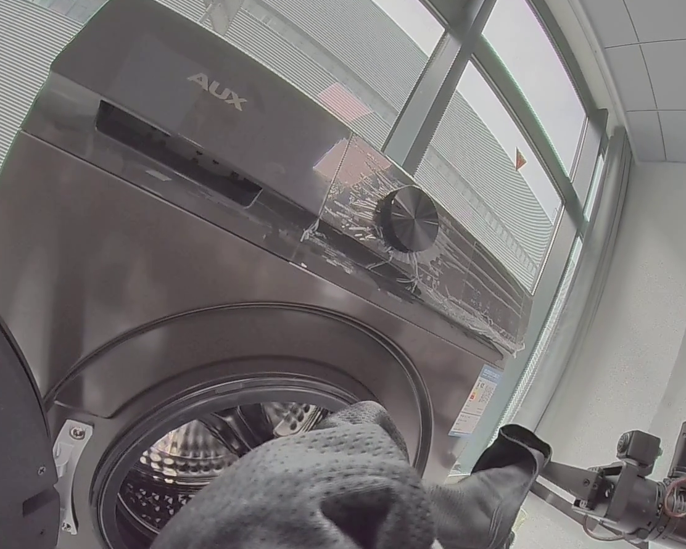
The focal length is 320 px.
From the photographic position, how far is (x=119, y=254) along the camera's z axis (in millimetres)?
185

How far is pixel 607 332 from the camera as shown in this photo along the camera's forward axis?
1.850 m

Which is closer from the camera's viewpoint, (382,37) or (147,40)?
(147,40)

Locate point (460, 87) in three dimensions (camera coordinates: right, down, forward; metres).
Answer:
(0.510, -0.828, 1.251)

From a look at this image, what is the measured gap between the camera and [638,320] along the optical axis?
5.656 ft

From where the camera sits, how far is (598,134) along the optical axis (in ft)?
6.344

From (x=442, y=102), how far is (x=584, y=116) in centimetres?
174.8

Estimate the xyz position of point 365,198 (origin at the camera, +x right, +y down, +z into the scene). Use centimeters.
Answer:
(1.8, -6.3, 26.1)

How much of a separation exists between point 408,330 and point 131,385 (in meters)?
0.252

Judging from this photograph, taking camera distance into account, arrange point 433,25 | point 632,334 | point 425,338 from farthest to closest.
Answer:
1. point 632,334
2. point 433,25
3. point 425,338

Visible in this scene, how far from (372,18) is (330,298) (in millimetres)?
1284

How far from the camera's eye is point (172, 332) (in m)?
0.215

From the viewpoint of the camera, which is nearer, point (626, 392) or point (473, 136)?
point (473, 136)

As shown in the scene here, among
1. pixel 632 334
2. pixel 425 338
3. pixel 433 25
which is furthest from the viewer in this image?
pixel 632 334

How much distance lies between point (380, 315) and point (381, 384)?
0.085 metres

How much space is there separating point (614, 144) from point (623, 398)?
6.317 feet

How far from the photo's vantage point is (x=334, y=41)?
1.012 meters

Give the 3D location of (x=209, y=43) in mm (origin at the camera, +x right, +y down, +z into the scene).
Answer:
(-90, -158, 182)

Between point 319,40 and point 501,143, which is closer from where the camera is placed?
point 319,40

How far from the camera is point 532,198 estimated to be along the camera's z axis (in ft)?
5.703

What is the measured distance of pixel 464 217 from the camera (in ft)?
4.745

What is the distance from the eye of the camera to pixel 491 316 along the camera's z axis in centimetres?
37.3

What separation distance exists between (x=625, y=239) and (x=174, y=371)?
2.920 metres
